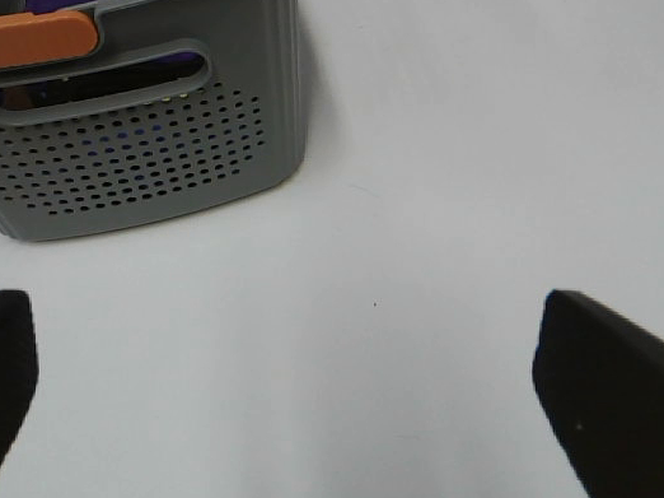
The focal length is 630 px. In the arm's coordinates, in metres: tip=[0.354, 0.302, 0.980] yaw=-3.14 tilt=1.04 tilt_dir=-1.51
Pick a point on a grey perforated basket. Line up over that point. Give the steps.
Grey perforated basket: pixel (138, 144)
Where the gripper would land: below the image
Offset right in the image ≈ -0.102 m
Offset up in the image ≈ 0.194 m
Image right, in the arm's axes = (cos(yaw), sin(yaw)) = (cos(-3.14), sin(-3.14)) = (-1.000, -0.002)
Image up, in the arm's axes = (-sin(yaw), cos(yaw)) = (0.002, -1.000)
Move = offset right × image right + offset up × image up = -0.102 × (-1.000, -0.002) + 0.194 × (0.002, -1.000) = (0.102, -0.194) m
Goal = tip + move = (0.354, 0.302) + (0.102, -0.194) = (0.456, 0.108) m
Distance to move = √(0.102² + (-0.194)²) = 0.219 m
Lined up before the move (within 0.02 m)? 0.219 ≥ 0.02, so no
